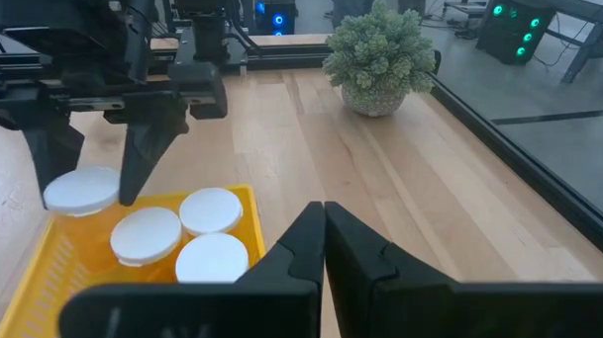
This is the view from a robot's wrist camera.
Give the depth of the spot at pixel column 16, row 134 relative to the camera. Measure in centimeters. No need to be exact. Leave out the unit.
39
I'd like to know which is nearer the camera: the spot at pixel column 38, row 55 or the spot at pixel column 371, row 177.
spot at pixel column 371, row 177
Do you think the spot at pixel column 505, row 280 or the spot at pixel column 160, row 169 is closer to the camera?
spot at pixel column 505, row 280
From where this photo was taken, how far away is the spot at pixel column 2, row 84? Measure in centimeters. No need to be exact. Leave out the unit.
22
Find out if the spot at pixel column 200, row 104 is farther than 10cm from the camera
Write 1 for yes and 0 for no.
1
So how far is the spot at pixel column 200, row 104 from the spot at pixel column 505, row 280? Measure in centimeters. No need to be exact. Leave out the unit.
29
